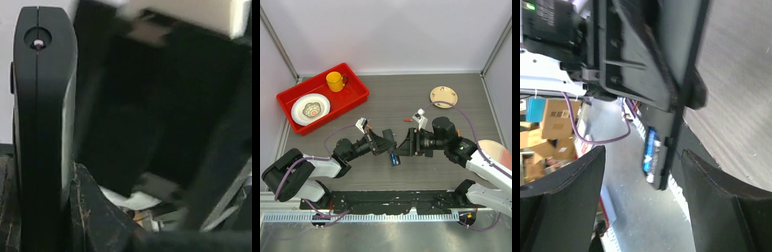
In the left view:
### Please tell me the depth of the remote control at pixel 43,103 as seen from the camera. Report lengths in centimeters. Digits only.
8.3

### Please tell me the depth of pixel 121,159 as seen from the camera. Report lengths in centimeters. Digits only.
23.2

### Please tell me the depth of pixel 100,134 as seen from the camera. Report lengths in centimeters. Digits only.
22.9

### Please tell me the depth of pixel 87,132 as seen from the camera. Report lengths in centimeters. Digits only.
22.8

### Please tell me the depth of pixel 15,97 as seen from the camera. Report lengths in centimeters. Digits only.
8.4

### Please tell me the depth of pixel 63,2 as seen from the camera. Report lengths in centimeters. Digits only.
69.6

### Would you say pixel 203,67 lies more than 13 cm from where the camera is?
Yes.

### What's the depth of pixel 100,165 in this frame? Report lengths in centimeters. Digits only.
23.5

